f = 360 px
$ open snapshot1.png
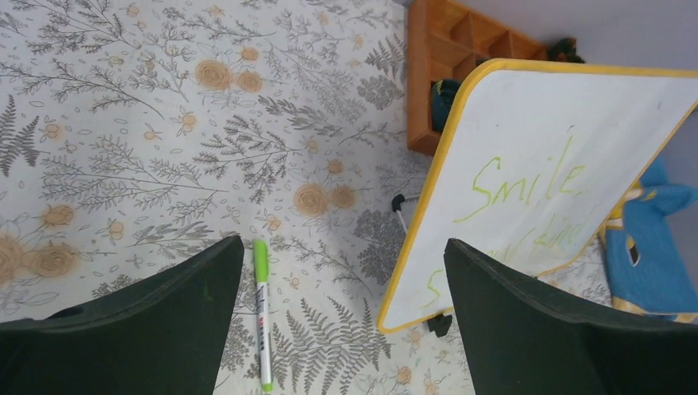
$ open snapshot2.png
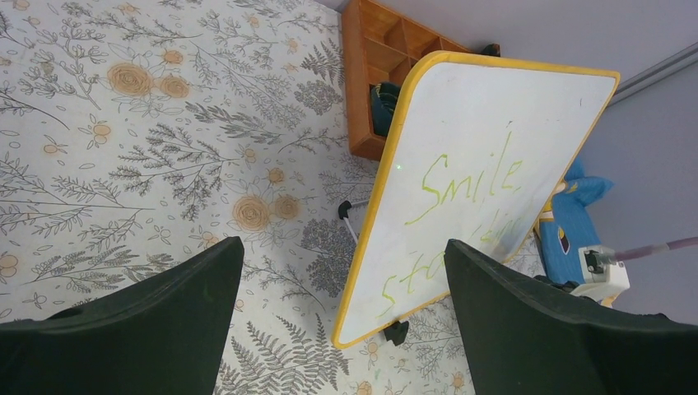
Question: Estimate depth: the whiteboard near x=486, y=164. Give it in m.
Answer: 0.314 metres

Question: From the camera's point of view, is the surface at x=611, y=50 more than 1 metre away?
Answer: no

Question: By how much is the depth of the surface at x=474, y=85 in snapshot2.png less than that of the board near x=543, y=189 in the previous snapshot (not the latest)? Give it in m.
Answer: 0.095 metres

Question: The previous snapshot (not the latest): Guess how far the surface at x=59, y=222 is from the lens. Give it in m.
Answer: 0.303 metres

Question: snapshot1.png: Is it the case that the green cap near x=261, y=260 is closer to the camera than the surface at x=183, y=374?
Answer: no

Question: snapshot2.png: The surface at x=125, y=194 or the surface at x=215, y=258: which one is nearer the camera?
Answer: the surface at x=215, y=258

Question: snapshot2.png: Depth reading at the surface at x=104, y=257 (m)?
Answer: 0.292 metres

